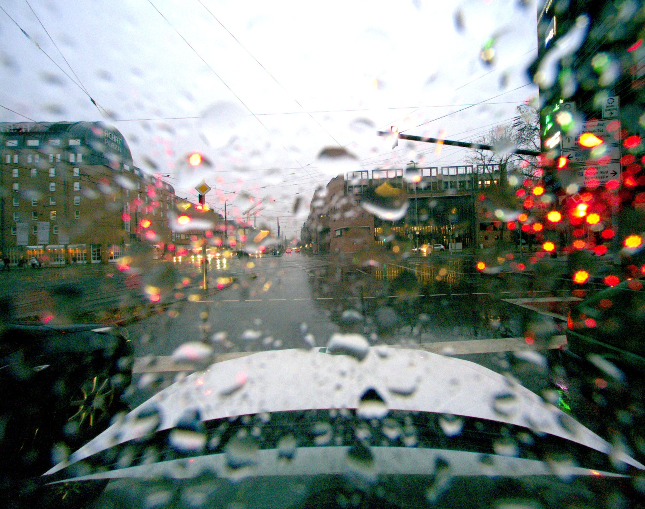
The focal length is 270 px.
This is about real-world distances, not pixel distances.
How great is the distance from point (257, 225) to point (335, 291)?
4767 millimetres

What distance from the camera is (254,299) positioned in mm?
8317

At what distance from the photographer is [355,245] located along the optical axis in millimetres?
66303

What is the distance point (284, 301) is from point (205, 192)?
19.5ft

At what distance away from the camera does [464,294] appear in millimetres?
8124

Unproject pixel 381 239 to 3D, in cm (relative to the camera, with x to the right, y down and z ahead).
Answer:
(1442, -372, 6522)

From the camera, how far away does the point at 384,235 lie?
57729 mm

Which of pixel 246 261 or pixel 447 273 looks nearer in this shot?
pixel 447 273

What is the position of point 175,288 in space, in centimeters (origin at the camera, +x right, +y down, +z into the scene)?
(-668, 151, 1278)

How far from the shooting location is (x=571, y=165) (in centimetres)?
1132

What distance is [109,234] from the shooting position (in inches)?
2233

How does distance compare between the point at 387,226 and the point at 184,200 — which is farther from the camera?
the point at 387,226

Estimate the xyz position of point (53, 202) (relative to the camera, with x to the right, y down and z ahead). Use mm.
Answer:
(-52215, -10067, 55217)

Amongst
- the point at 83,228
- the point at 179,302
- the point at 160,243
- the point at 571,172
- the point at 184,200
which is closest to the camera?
the point at 179,302

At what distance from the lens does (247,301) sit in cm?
790

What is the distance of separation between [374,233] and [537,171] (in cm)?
5351

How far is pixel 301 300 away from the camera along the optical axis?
7.98m

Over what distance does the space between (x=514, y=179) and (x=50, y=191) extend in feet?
249

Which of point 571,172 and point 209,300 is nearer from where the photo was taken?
point 209,300

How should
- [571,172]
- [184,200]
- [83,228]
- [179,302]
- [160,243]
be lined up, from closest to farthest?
[179,302]
[184,200]
[571,172]
[83,228]
[160,243]

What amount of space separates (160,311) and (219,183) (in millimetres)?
5900

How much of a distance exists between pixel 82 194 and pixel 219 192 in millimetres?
61761

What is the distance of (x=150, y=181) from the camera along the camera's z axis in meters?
10.0
